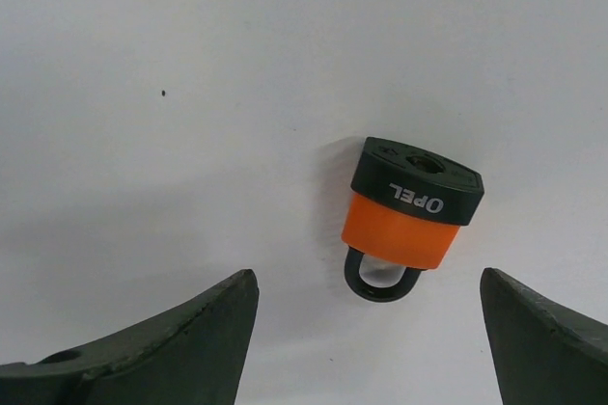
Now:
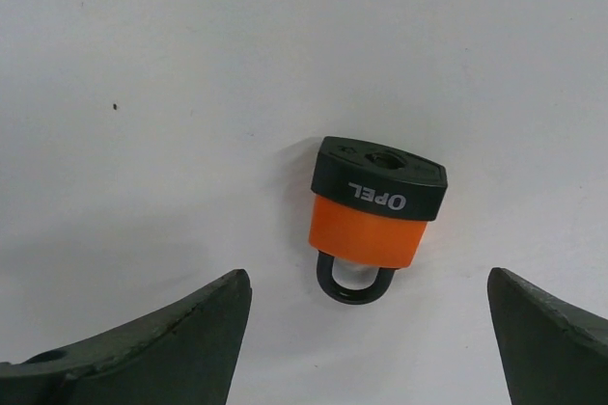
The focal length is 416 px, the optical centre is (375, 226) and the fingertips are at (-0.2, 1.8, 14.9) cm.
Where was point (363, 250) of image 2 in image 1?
[394, 249]
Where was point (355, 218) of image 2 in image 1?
[391, 218]
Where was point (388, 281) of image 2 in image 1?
[413, 281]
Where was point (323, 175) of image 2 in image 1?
[365, 174]
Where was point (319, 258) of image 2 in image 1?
[349, 255]
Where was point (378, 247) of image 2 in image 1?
[410, 247]
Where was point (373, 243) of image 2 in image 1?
[406, 243]
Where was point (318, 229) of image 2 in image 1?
[353, 225]
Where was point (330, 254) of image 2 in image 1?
[361, 251]
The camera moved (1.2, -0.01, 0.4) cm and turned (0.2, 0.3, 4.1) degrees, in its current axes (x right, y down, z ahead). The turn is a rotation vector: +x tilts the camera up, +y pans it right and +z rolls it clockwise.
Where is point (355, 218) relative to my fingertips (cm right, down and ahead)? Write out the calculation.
Match in image 1: (391, 218)
Lens distortion: small
With the camera's turn undone = (391, 218) rotated by (-0.2, -0.3, -4.1) degrees = (388, 218)
Disparity in x = 388 - 355 = 33 px
Pixels from centre = 388 - 375 = 13 px
Depth = (focal length * move right - pixels from centre * move ahead) / disparity = (416 * 1.2 - 13 * 0.4) / 33 = (499.2 - 5.2) / 33 = 494 / 33 = 15.0 cm
Right of the camera = (x - centre x) * depth / focal length = (355 - 375) * 15.0 / 416 = -0.7 cm
Down from the camera = (y - centre y) * depth / focal length = (218 - 226) * 15.0 / 416 = -0.3 cm
Offset = (right, down, depth) - fingertips = (-0.7, -0.3, 15.0) - (-0.2, 1.8, 14.9) = (-0.5, -2.1, 0.1) cm
Between the fingers? no
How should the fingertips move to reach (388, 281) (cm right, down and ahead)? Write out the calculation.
Match in image 1: (413, 281)
Lens distortion: small
With the camera's turn undone = (413, 281) rotated by (-0.2, -0.3, -4.1) degrees = (415, 280)
Disparity in x = 415 - 388 = 27 px
Pixels from centre = 415 - 375 = 40 px
Depth = (focal length * move right - pixels from centre * move ahead) / disparity = (416 * 1.2 - 40 * 0.4) / 27 = (499.2 - 16) / 27 = 483.2 / 27 = 17.9 cm
Right of the camera = (x - centre x) * depth / focal length = (388 - 375) * 17.9 / 416 = 0.6 cm
Down from the camera = (y - centre y) * depth / focal length = (281 - 226) * 17.9 / 416 = 2.4 cm
Offset = (right, down, depth) - fingertips = (0.6, 2.4, 17.9) - (-0.2, 1.8, 14.9) = (0.8, 0.6, 3.0) cm
Between the fingers? no
